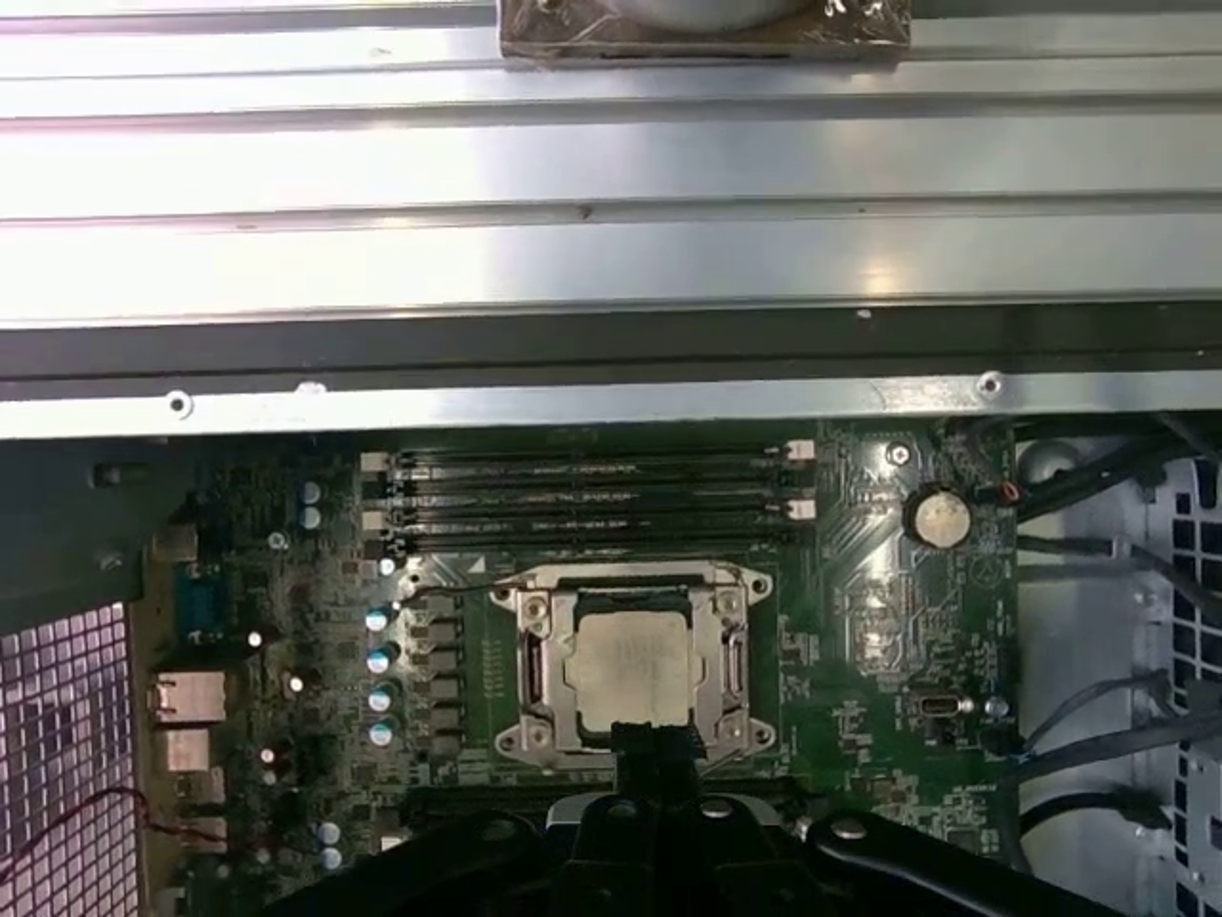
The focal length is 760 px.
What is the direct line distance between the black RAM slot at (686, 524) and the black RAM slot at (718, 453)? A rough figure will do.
3 cm
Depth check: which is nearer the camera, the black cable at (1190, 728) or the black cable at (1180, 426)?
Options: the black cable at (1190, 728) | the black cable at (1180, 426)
the black cable at (1190, 728)
